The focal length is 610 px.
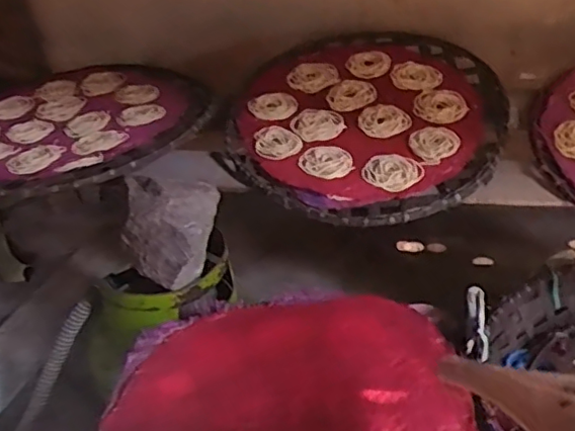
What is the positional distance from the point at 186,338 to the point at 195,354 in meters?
0.028

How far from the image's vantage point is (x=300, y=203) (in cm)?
78.5

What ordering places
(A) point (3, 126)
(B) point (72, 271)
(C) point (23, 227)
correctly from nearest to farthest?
(A) point (3, 126)
(B) point (72, 271)
(C) point (23, 227)

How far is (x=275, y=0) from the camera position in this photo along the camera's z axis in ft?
4.340

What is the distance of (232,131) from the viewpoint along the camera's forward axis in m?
0.878

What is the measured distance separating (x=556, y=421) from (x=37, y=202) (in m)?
1.317

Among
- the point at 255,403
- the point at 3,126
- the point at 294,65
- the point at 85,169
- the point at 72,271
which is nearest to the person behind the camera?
the point at 255,403

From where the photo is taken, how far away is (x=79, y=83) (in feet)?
3.368

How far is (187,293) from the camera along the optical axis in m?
0.755

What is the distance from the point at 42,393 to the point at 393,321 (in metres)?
0.486

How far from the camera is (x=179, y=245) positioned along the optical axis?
0.709 meters

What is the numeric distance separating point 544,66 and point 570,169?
16.78 inches

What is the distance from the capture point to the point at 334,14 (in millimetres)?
1390

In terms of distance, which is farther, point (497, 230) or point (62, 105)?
point (497, 230)

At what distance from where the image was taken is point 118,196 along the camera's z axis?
1.410m

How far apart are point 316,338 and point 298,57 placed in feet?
1.686

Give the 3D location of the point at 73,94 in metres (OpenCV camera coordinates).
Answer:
(-0.349, -0.197, 1.003)

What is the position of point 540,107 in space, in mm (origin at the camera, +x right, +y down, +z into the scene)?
(367, -156, 892)

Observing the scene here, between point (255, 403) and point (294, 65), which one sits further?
point (294, 65)

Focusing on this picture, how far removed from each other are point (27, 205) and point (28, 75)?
44.9 centimetres

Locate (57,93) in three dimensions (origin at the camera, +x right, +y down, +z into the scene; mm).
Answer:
(-377, -200, 1006)

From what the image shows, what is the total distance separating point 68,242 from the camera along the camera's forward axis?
4.630ft

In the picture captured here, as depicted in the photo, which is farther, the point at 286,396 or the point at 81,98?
the point at 81,98
